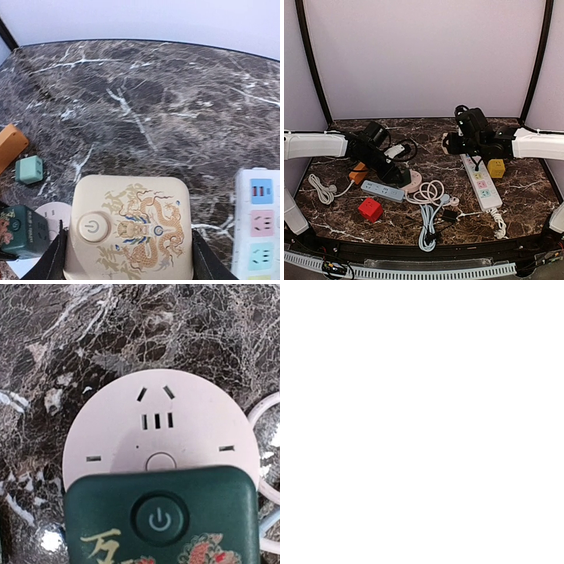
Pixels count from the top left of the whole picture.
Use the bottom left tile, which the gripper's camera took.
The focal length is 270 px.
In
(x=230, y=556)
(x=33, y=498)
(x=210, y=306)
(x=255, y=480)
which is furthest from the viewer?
(x=210, y=306)

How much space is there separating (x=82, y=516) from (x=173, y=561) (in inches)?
1.09

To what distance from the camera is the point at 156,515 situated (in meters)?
0.07

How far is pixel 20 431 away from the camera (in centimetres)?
16.0

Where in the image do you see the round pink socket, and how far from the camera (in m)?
(154, 421), 0.134 m

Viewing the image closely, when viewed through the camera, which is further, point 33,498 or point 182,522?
point 33,498

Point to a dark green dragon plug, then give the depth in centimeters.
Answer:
(162, 540), 6.7 centimeters

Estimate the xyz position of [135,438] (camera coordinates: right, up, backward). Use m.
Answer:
(-0.002, -0.007, -0.134)

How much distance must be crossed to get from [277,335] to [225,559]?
0.18m

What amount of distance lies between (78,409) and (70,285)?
0.305ft

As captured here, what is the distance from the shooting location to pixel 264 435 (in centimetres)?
16.9

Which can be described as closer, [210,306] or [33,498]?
[33,498]

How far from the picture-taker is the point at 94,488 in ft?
0.24

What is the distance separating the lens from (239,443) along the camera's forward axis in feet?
0.42

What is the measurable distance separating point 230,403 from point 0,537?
16.4 cm

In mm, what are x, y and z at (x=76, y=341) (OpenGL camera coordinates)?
(-43, 54, -169)

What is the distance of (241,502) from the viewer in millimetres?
68

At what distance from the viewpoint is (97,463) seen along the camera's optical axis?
135 mm

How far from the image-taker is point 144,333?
0.17 m
